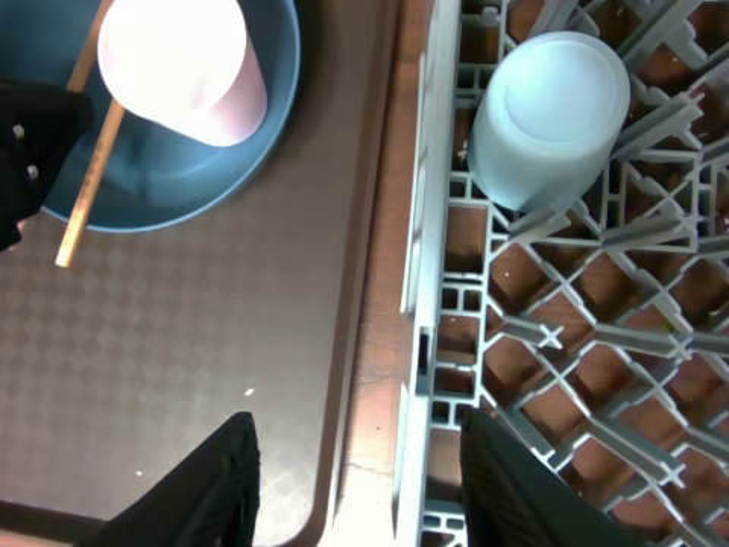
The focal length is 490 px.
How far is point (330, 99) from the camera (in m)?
0.318
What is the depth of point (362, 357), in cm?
30.9
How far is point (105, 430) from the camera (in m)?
0.324
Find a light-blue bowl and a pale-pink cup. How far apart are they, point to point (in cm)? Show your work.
Light-blue bowl: pixel (172, 175), depth: about 32.6 cm
Pale-pink cup: pixel (178, 61), depth: about 24.0 cm
Offset in the image plane: about 5.2 cm
Depth offset = 32.6 - 24.0 = 8.6 cm
Distance = sqrt(offset in the image plane^2 + depth offset^2) = sqrt(5.2^2 + 8.6^2) = 10.0 cm
